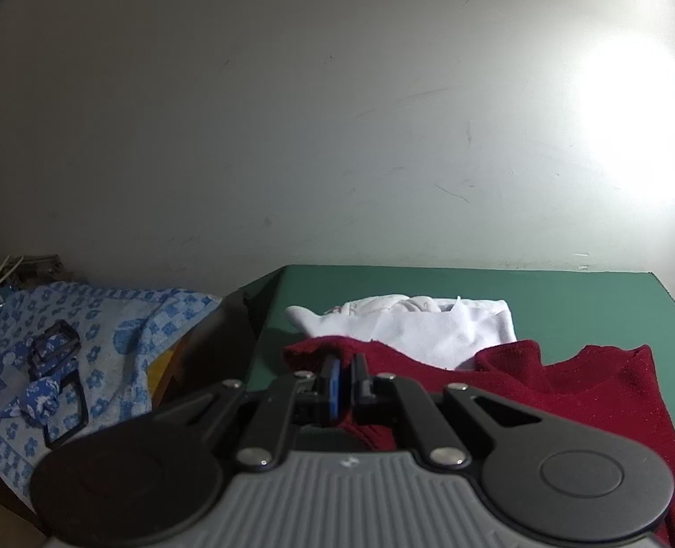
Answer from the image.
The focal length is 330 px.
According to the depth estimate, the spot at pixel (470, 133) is 40.7 centimeters from the camera.
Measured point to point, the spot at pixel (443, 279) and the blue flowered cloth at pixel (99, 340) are 55.6 centimeters apart.
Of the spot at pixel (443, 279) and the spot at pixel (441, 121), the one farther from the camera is the spot at pixel (443, 279).
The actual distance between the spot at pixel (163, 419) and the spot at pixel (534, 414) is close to 9.1 centimeters.
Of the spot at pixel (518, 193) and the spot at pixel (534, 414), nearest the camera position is the spot at pixel (534, 414).
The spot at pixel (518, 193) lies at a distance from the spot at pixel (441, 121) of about 17.0 centimeters.
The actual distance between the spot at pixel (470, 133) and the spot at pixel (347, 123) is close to 17.2 centimeters.
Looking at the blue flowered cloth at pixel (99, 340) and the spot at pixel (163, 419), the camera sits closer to the spot at pixel (163, 419).
